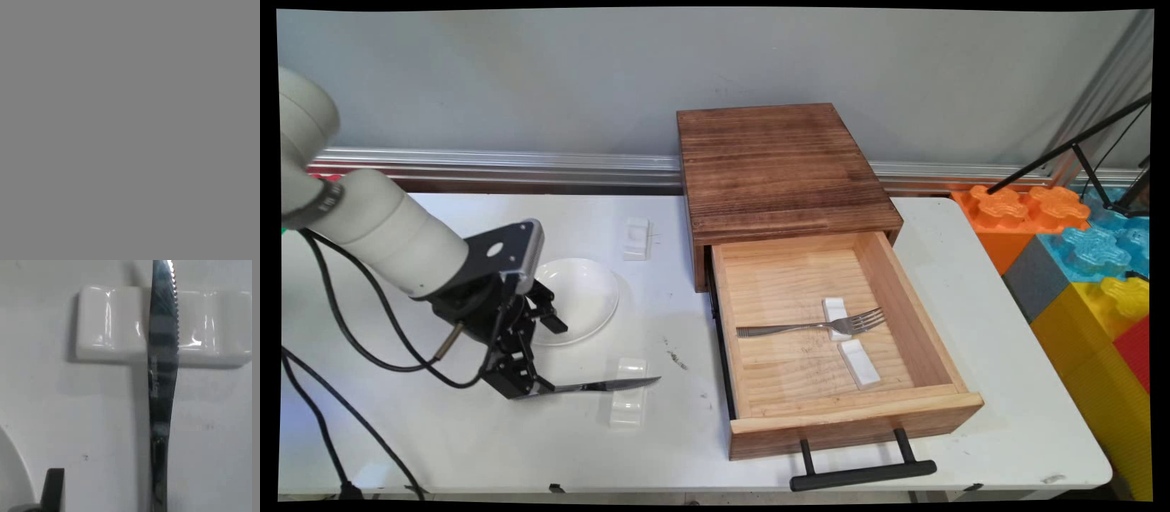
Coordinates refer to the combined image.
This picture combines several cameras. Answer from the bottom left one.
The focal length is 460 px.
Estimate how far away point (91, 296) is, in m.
0.265
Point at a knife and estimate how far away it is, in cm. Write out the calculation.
Pixel: (162, 399)
Opposite edges: (148, 390), (174, 390)
Apparent span = 174 − 148 = 26 px
Actual span ≈ 1.4 cm
Depth = focal length × actual span / apparent span = 460 × 1.4 / 26 = 24.8 cm
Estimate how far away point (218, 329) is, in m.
0.261
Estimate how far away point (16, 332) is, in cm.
27.6
